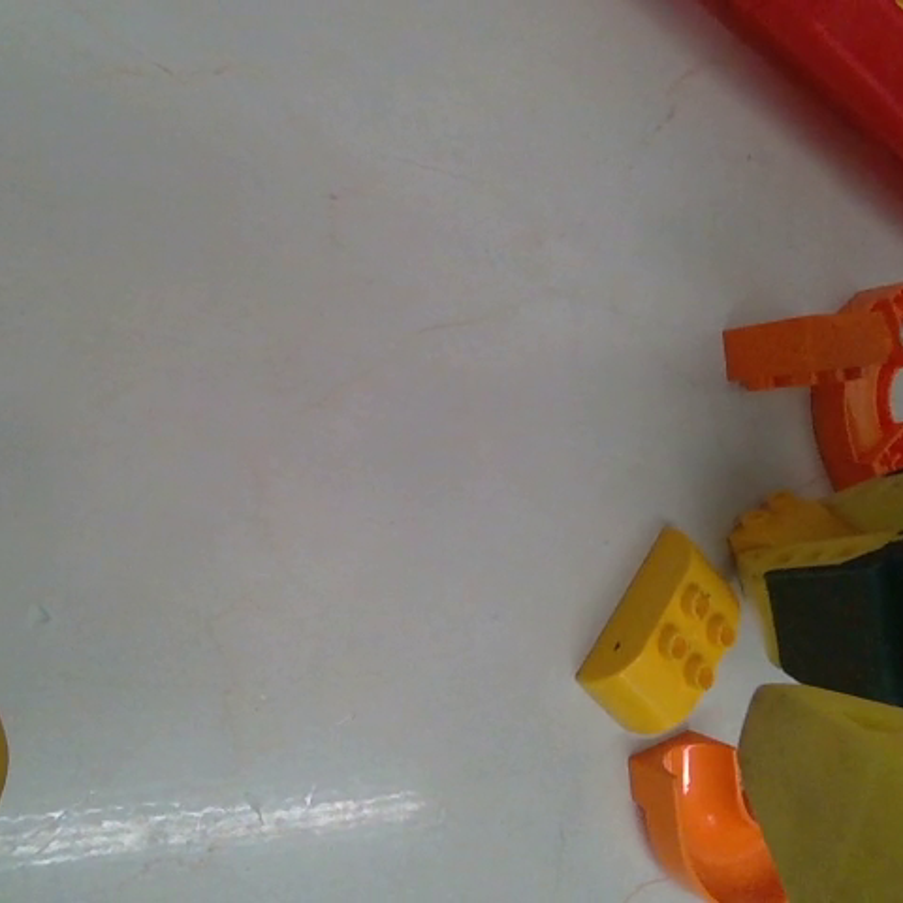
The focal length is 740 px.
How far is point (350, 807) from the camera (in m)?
0.201
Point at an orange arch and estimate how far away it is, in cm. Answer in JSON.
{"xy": [706, 819], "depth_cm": 24.6}
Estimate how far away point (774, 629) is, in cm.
24.0
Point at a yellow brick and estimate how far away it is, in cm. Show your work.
Pixel: (663, 631)
Endpoints: (618, 722), (711, 565)
Apparent span = sqrt((711 - 618)^2 + (722 - 565)^2) = 182 px
Real span: about 6.0 cm
Depth = focal length * real span / apparent span = 740 * 6.0 / 182 = 24.4 cm
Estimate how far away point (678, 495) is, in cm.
26.1
